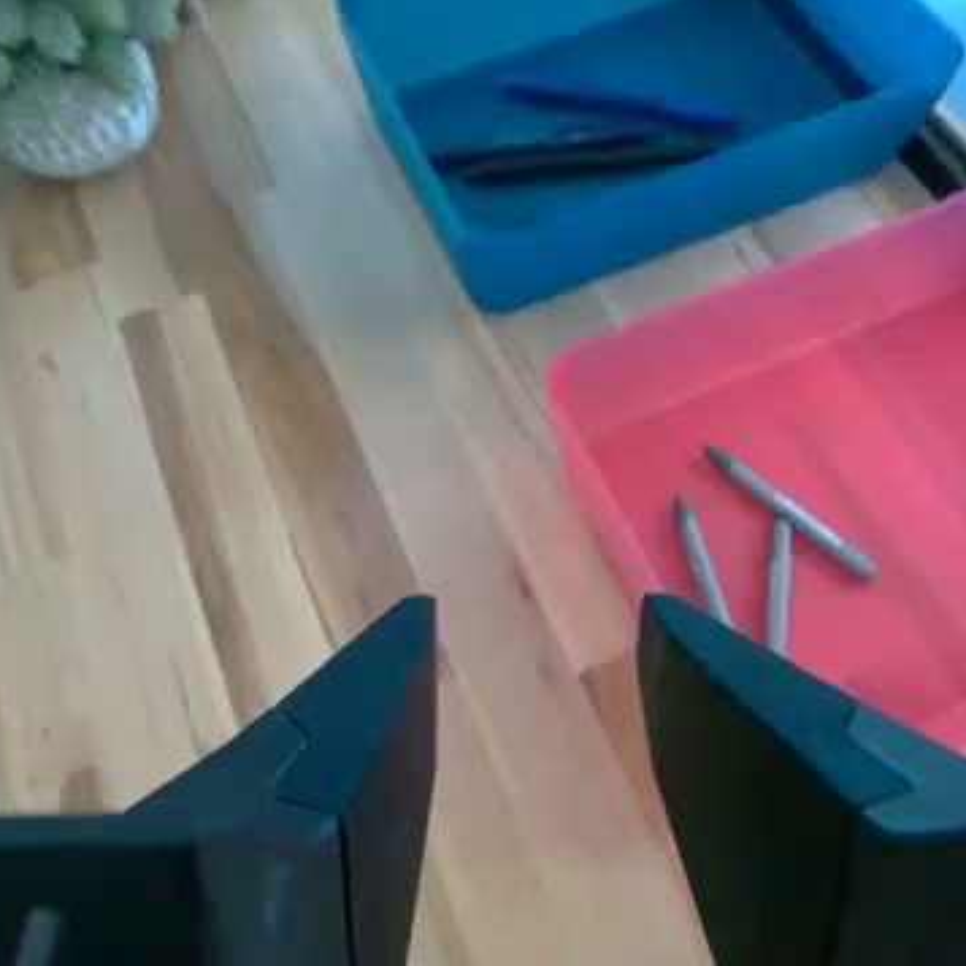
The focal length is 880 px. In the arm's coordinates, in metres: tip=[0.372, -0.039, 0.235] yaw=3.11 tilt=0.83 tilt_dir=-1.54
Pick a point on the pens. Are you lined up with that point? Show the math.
Pens: at (585, 142)
Where the gripper would land, going straight down: (535, 829)
Error right in the image ~ 0.036 m
Error up in the image ~ 0.336 m
Image right, in the arm's axes = (cos(yaw), sin(yaw)) = (cos(3.11), sin(3.11)) = (-1.000, 0.032)
Image up, in the arm's axes = (-sin(yaw), cos(yaw)) = (-0.032, -1.000)
Move = error right * image right + error up * image up = 0.036 * (-1.000, 0.032) + 0.336 * (-0.032, -1.000) = (-0.047, -0.335) m
New position = tip + move = (0.372, -0.039) + (-0.047, -0.335) = (0.325, -0.374) m
Distance to move = sqrt((-0.047)**2 + (-0.335)**2) = 0.338 m
Lined up (within 0.02 m)? 0.338 >= 0.02, so no
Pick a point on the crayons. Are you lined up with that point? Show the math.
Crayons: at (780, 575)
Where the gripper would land, going straight down: (535, 829)
Error right in the image ~ 0.103 m
Error up in the image ~ 0.096 m
Image right, in the arm's axes = (cos(yaw), sin(yaw)) = (cos(3.11), sin(3.11)) = (-1.000, 0.032)
Image up, in the arm's axes = (-sin(yaw), cos(yaw)) = (-0.032, -1.000)
Move = error right * image right + error up * image up = 0.103 * (-1.000, 0.032) + 0.096 * (-0.032, -1.000) = (-0.106, -0.093) m
New position = tip + move = (0.372, -0.039) + (-0.106, -0.093) = (0.266, -0.132) m
Distance to move = sqrt((-0.106)**2 + (-0.093)**2) = 0.141 m
Lined up (within 0.02 m)? 0.141 >= 0.02, so no
